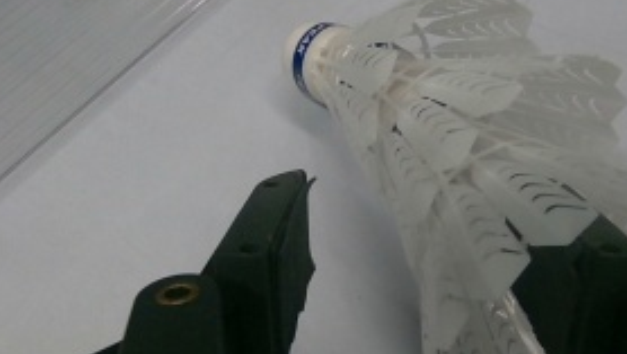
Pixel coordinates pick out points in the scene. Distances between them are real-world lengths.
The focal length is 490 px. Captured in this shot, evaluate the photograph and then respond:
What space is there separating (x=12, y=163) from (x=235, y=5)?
10.8cm

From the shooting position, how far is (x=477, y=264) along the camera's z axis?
0.08 metres

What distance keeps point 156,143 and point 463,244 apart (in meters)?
0.14

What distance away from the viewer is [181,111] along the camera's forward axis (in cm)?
19.3

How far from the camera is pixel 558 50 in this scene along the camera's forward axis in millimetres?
162

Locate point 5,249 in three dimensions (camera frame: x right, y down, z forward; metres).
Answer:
(-0.104, 0.025, 0.177)

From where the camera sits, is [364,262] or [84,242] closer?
[364,262]

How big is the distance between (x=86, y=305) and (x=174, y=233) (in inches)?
1.30

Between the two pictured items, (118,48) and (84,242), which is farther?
(118,48)

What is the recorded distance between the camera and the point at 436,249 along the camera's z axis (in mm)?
85

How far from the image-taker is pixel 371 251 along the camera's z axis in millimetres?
140

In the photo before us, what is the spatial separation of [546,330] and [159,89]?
17.1 centimetres

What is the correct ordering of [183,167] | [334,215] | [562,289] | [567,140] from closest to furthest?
[562,289] < [567,140] < [334,215] < [183,167]

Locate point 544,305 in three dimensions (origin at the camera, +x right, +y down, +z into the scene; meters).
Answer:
(0.039, 0.021, 0.077)

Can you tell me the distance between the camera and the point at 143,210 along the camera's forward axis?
6.73 inches

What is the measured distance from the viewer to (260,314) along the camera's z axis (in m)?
0.07

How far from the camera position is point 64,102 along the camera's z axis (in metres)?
0.21

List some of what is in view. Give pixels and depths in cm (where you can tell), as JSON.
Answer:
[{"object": "shuttlecock", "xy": [456, 140]}, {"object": "bin", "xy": [28, 39], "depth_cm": 24.3}]
